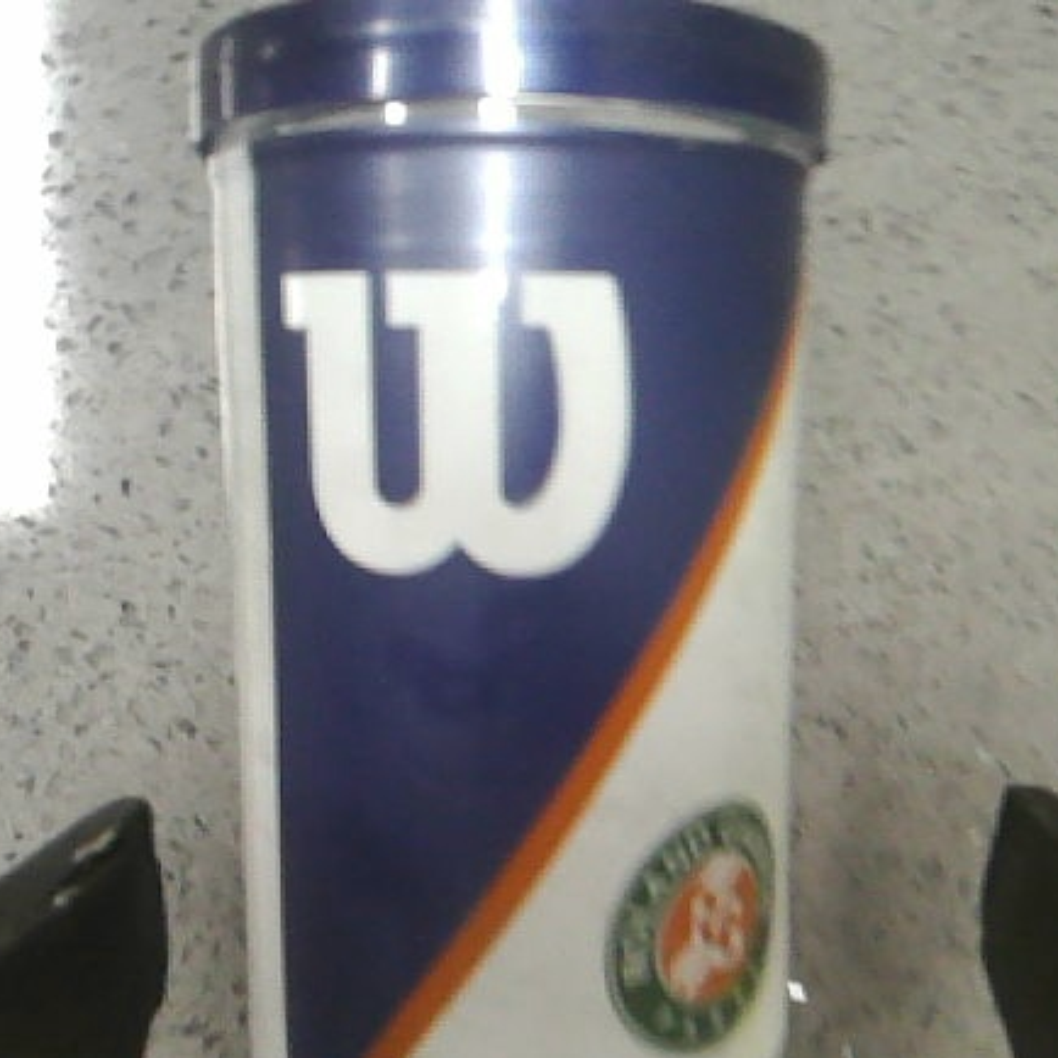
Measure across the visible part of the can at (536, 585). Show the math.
Physical span: about 6.3 cm
Opposite edges: (237, 585), (788, 585)
Span in the image = 788 - 237 = 551 px
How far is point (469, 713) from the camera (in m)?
0.12
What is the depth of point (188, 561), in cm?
18.4
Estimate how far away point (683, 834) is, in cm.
13.1
